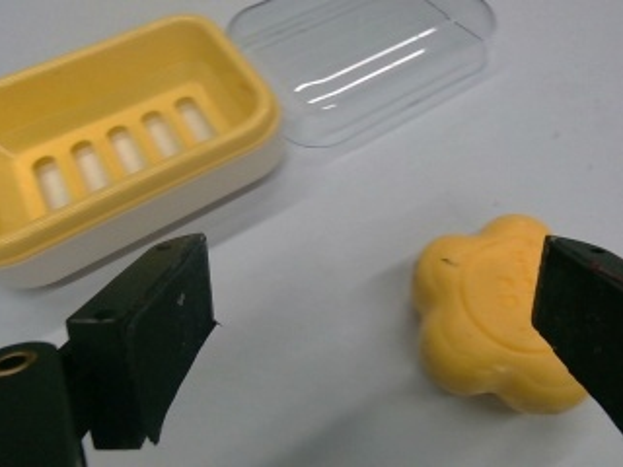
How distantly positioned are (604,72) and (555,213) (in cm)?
17.8

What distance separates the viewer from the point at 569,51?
0.396 metres

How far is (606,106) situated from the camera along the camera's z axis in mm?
359

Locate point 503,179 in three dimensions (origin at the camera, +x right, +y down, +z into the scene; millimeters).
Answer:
(152, -42, 326)

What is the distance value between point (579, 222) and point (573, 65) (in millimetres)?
182

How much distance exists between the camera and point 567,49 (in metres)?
0.397

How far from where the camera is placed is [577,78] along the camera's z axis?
0.377 meters

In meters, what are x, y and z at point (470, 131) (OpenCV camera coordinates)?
(0.136, -0.087, 0.354)

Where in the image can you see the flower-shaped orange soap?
(489,318)

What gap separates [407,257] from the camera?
0.288 metres

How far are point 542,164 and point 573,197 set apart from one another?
1.45 inches

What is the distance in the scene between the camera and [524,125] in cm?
35.3

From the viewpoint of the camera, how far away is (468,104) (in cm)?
37.0

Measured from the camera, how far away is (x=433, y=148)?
34.6 centimetres

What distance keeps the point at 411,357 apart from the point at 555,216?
16.0 centimetres
